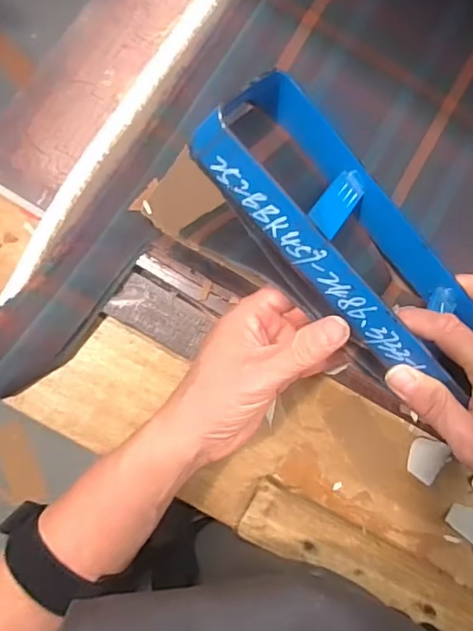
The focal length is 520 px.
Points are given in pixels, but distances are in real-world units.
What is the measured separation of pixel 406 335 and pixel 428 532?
0.23 metres

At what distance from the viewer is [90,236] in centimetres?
41.6

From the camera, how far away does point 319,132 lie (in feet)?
1.03

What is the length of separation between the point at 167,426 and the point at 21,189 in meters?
0.23

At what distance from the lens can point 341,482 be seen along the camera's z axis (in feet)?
1.44

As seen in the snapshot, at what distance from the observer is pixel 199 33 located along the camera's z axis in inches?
16.20

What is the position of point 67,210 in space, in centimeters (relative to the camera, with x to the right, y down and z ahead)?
(-12.0, -8.3, 42.0)

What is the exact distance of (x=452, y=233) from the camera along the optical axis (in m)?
0.40

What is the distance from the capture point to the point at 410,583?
1.354ft

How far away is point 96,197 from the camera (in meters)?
0.41

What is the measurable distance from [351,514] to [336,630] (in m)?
0.15

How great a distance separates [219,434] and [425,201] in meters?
0.24

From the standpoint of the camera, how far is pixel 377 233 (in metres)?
0.34

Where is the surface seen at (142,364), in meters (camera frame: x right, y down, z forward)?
(-0.068, 0.035, 0.451)

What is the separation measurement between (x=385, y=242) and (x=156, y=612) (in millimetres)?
246

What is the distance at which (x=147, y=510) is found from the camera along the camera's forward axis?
34.3 centimetres

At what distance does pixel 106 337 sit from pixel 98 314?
0.03m

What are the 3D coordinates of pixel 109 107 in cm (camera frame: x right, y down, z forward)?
(-9.4, -16.6, 42.1)
